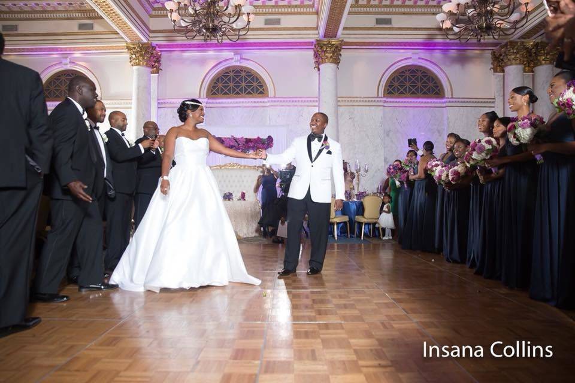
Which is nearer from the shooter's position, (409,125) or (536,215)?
(536,215)

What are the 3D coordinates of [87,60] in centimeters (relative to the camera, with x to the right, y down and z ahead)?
(-615, -403, 1221)

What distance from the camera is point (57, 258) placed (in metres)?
3.37

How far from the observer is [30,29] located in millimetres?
11836

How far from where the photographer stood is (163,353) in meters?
2.15

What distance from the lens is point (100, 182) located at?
382 centimetres

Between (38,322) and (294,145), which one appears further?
(294,145)

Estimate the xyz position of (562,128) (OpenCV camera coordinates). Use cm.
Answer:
(232, -53, 335)

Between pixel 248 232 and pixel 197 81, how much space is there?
571 centimetres

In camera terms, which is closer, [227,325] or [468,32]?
[227,325]

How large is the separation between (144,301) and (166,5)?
755 cm

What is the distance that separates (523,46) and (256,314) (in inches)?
478

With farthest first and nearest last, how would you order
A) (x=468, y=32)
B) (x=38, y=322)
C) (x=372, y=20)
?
(x=372, y=20) → (x=468, y=32) → (x=38, y=322)

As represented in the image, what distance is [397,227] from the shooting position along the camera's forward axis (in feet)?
29.0

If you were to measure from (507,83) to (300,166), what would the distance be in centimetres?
993

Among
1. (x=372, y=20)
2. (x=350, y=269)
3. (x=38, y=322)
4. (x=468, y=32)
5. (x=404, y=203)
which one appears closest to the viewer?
(x=38, y=322)

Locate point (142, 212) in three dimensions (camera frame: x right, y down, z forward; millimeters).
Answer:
(-1908, 281, 5230)

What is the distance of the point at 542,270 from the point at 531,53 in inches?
418

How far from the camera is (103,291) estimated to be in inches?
145

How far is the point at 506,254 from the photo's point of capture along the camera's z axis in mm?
3953

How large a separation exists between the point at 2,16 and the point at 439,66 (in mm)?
13203

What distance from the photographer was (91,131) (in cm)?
379

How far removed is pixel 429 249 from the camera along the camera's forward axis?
6.49 meters
